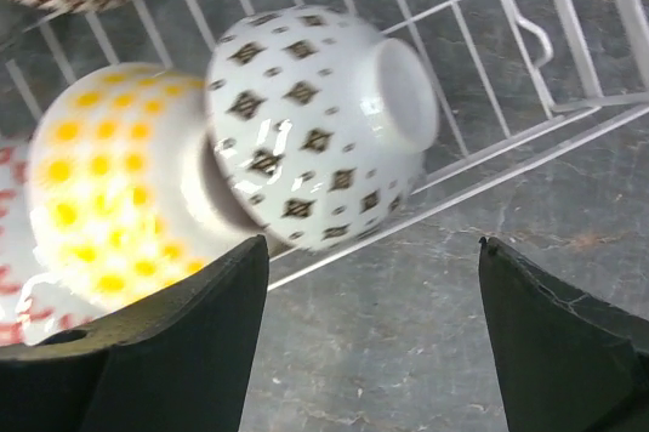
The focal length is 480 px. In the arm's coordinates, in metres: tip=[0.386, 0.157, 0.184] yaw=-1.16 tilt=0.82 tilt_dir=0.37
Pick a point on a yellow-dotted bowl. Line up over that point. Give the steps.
Yellow-dotted bowl: pixel (112, 192)
Going straight down, the gripper lands at: (366, 229)
Gap right in the image ~ -0.095 m
Gap up in the image ~ 0.017 m
Image right, in the arm's axes = (cos(yaw), sin(yaw)) = (cos(-1.16), sin(-1.16)) = (0.399, -0.917)
Image up, in the arm's axes = (-sin(yaw), cos(yaw)) = (0.917, 0.399)
Move = gap right * image right + gap up * image up = -0.095 * (0.399, -0.917) + 0.017 * (0.917, 0.399) = (-0.022, 0.094) m
Goal = tip + move = (0.386, 0.157) + (-0.022, 0.094) = (0.364, 0.251) m
Distance to move = sqrt((-0.022)**2 + 0.094**2) = 0.097 m
Already lined up (within 0.02 m)? 0.097 >= 0.02, so no
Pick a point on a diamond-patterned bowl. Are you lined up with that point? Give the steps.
Diamond-patterned bowl: pixel (318, 119)
Going straight down, the gripper lands at: (366, 229)
Gap right in the image ~ -0.019 m
Gap up in the image ~ 0.044 m
Image right, in the arm's axes = (cos(yaw), sin(yaw)) = (cos(-1.16), sin(-1.16)) = (0.399, -0.917)
Image up, in the arm's axes = (-sin(yaw), cos(yaw)) = (0.917, 0.399)
Move = gap right * image right + gap up * image up = -0.019 * (0.399, -0.917) + 0.044 * (0.917, 0.399) = (0.033, 0.035) m
Goal = tip + move = (0.386, 0.157) + (0.033, 0.035) = (0.419, 0.192) m
Distance to move = sqrt(0.033**2 + 0.035**2) = 0.048 m
Lined up (within 0.02 m)? 0.048 >= 0.02, so no
